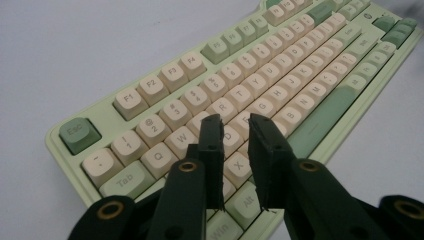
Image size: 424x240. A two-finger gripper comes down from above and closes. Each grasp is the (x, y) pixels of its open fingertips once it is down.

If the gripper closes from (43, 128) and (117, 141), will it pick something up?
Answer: No

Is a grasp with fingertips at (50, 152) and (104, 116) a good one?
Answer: Yes

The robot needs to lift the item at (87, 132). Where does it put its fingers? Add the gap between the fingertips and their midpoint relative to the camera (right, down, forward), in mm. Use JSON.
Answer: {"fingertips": [[49, 162], [106, 111]], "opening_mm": 44, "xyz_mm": [-85, 9, 138]}

